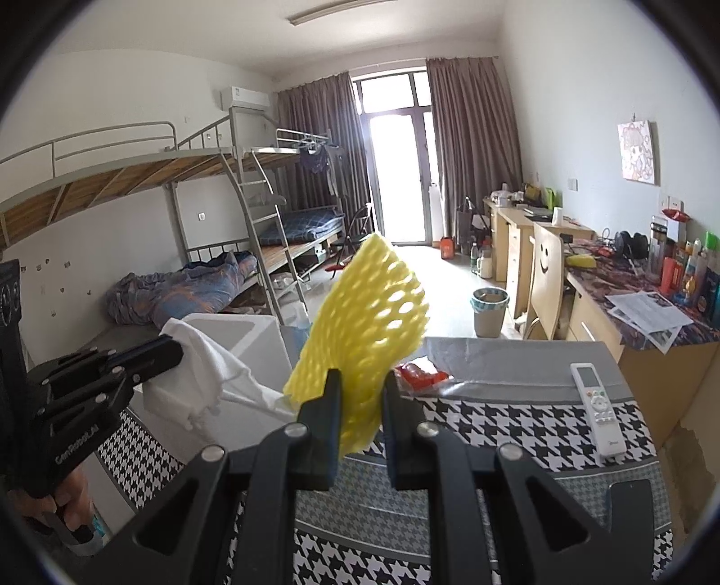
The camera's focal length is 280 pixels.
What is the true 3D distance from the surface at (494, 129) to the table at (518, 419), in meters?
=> It comes to 3.73 m.
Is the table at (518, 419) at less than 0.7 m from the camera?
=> yes
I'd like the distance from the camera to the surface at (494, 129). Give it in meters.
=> Looks like 2.70 m.
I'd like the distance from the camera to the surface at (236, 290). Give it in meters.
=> 1.65 m or so.
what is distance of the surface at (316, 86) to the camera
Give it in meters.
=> Maybe 3.04 m.
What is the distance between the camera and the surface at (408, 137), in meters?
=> About 3.28 m.
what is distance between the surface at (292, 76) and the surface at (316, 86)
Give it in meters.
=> They're about 0.51 m apart.
